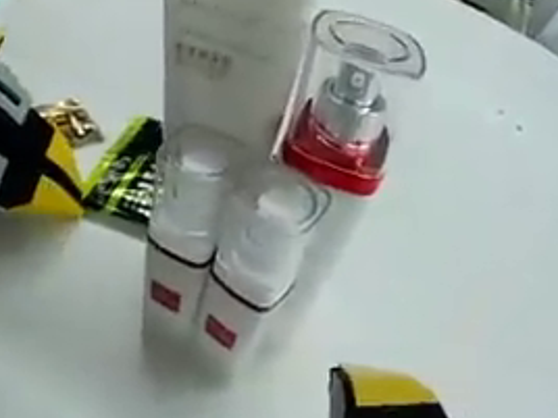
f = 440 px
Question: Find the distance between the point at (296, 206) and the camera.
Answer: 138 millimetres

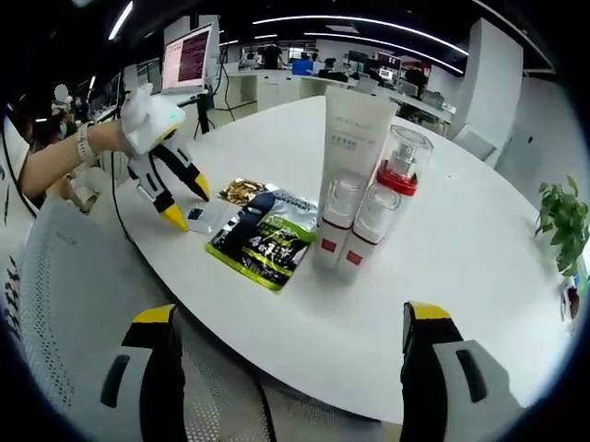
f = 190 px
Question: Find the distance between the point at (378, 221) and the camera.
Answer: 145 millimetres

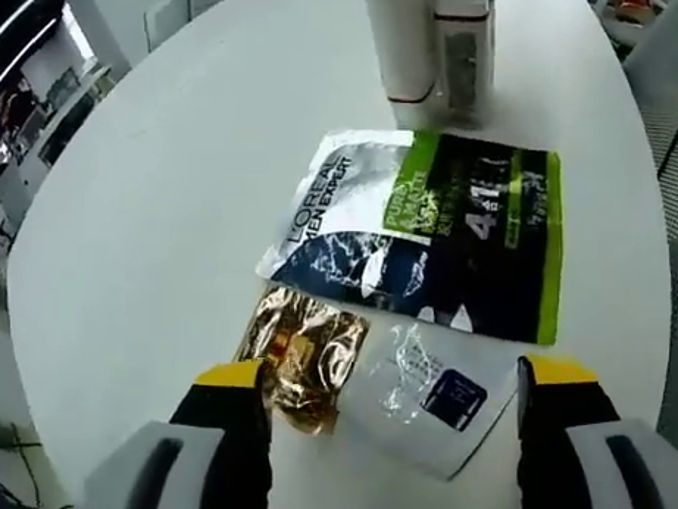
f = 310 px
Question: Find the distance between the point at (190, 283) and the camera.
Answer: 193 millimetres

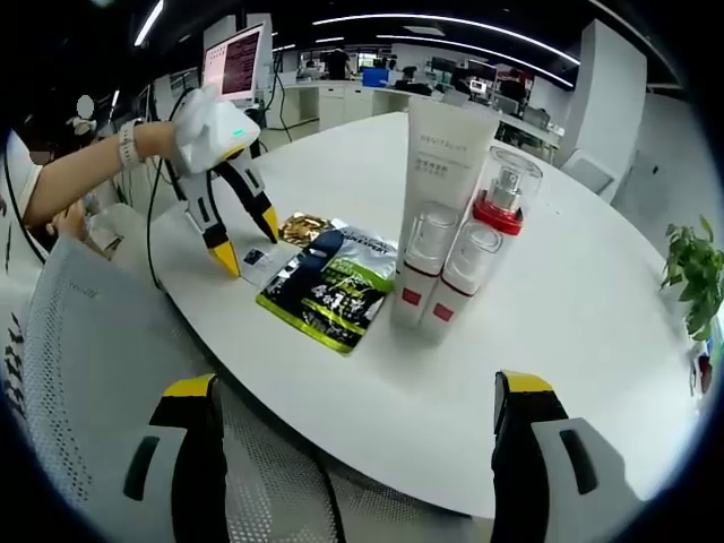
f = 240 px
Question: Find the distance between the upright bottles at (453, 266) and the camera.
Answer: 149 millimetres

